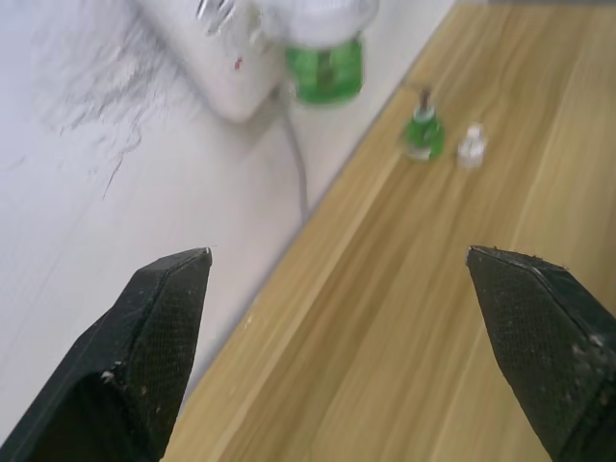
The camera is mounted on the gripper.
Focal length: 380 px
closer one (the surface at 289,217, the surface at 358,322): The surface at 358,322
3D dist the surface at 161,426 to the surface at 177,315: 0.021 m
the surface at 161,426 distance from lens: 0.070 m
